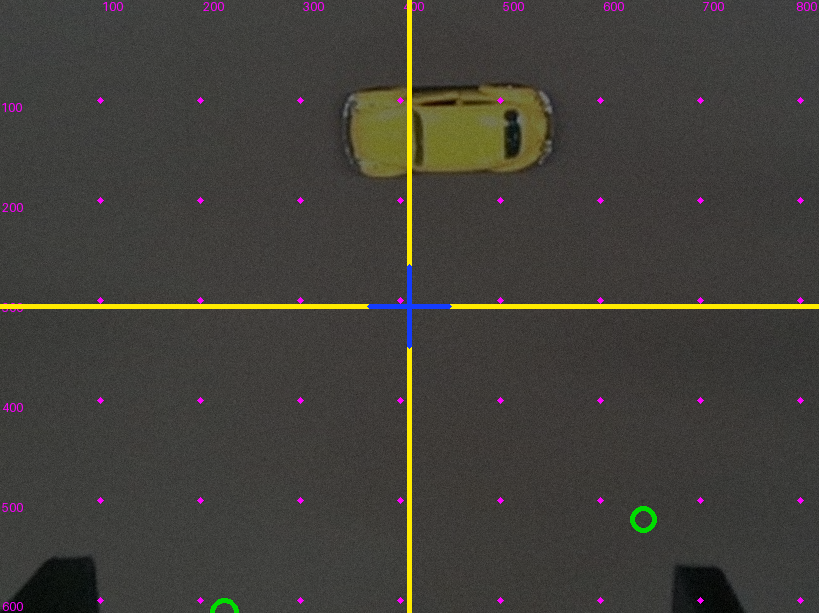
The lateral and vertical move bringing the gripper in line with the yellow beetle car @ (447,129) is 0.9 centimeters right and 7.2 centimeters up.
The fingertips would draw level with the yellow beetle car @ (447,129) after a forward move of 35.6 centimeters.
